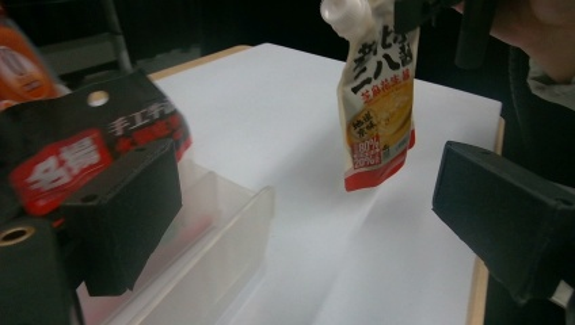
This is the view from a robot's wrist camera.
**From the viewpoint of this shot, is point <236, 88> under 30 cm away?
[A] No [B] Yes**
A

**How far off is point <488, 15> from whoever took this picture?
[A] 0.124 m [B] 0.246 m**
B

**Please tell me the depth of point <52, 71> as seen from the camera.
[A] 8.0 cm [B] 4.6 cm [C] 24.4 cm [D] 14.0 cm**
C

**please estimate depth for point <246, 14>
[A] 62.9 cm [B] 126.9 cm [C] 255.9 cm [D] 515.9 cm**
B

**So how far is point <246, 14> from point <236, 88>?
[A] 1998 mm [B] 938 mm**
B

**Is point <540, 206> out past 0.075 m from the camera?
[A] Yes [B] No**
B

